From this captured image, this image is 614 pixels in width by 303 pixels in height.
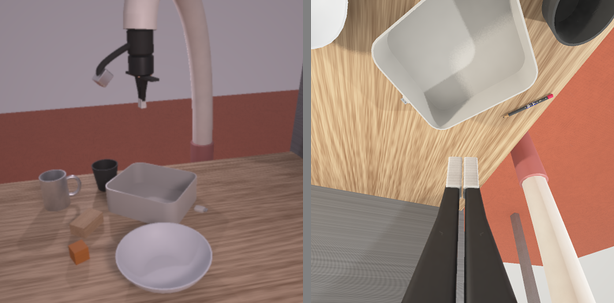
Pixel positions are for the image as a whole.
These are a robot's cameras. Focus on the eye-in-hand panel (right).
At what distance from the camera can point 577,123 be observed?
1.476m

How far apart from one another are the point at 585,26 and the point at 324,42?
1.222 ft

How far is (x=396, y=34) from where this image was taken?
0.291 m

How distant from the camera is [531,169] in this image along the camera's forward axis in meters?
0.549

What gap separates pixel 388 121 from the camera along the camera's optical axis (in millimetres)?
416

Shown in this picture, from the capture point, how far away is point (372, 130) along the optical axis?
0.435 metres

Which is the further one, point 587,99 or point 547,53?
point 587,99

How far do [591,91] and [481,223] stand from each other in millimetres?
1581

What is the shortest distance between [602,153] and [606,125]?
37.0 centimetres

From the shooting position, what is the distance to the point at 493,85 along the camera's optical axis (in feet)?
1.157

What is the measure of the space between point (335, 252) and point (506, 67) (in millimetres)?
649

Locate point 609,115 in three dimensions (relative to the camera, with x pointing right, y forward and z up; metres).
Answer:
(1.186, 1.426, 0.289)

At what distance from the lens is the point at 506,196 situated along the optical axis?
230.3 centimetres

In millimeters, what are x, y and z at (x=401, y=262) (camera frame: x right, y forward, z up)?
(-189, 545, -340)

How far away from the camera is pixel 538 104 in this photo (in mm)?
388

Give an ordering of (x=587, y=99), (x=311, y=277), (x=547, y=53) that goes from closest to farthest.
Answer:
(x=547, y=53) < (x=311, y=277) < (x=587, y=99)

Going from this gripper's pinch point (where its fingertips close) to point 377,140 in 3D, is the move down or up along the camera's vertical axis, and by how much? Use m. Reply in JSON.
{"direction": "up", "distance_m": 0.036}

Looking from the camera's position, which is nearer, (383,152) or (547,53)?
(547,53)

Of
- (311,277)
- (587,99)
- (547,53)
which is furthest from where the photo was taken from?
(587,99)

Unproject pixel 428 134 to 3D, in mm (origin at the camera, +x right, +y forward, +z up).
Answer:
(-85, 445, 43)

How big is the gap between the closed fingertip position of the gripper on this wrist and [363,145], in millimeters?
447

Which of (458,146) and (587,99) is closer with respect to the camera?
(458,146)

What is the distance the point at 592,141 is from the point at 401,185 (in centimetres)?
174.3

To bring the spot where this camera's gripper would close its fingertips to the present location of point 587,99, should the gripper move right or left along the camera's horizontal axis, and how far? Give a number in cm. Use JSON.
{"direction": "right", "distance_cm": 93.4}

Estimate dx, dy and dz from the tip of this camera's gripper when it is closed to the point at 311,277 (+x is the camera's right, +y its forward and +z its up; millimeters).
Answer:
(-386, 342, -315)

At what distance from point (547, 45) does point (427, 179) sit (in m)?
0.467

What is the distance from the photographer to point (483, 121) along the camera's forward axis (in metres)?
0.418
